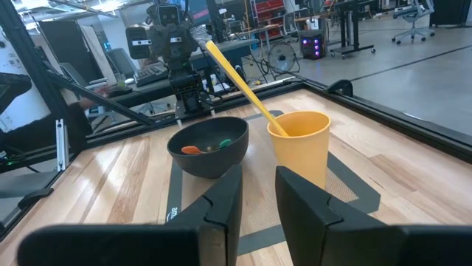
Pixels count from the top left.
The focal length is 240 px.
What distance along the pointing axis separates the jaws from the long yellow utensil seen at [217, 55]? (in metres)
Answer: 0.111 metres
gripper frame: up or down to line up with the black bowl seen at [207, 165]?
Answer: down
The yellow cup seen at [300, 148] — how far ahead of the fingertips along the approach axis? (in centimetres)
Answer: 16.6 centimetres
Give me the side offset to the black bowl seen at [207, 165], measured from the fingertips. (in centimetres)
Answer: 5.7 centimetres to the left
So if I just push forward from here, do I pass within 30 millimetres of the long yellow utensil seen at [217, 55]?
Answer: no
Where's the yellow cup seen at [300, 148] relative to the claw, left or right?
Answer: right
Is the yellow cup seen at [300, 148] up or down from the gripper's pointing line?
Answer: down
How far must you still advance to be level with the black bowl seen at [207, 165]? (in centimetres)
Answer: 23.6 centimetres
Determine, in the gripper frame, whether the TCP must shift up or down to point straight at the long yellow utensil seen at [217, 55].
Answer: up
